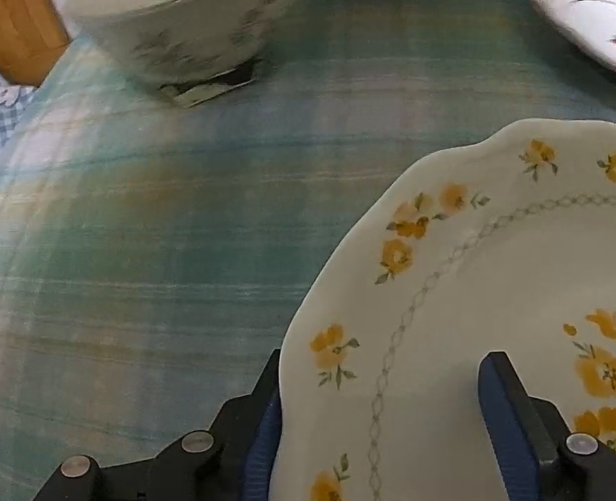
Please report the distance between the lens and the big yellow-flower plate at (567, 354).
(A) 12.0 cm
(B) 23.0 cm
(A) 12.0 cm
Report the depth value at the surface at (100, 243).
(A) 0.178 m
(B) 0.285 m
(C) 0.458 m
(A) 0.178 m
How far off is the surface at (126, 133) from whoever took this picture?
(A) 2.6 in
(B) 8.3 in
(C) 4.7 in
(B) 8.3 in
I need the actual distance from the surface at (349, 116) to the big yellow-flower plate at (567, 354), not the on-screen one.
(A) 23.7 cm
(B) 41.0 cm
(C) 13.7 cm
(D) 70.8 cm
(C) 13.7 cm
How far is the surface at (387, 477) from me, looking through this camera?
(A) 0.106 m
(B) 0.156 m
(A) 0.106 m
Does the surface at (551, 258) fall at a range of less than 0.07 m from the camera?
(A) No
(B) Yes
(A) No
